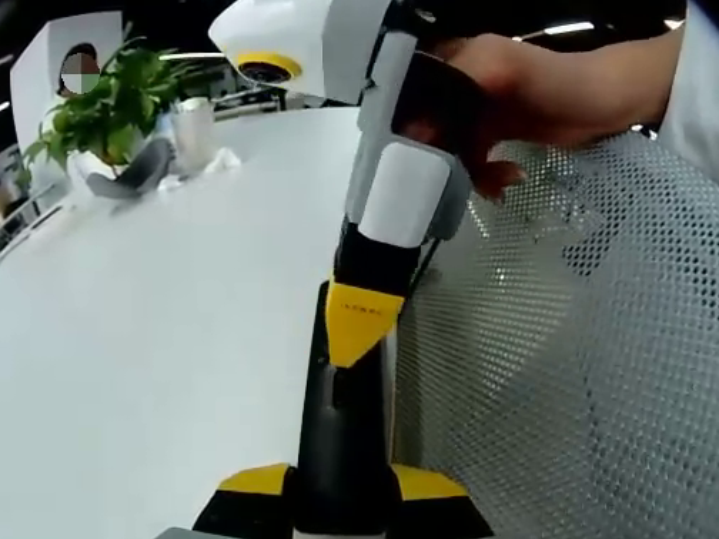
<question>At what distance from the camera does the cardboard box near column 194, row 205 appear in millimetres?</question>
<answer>This image doesn't seem to have a cardboard box in it.</answer>
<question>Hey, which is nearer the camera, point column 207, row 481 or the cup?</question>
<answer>Point column 207, row 481.</answer>
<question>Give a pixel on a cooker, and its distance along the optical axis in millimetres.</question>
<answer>The camera can't see the cooker from here.</answer>
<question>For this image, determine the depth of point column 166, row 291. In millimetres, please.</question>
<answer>210 mm.</answer>
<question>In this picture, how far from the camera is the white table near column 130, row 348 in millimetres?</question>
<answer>161 mm.</answer>
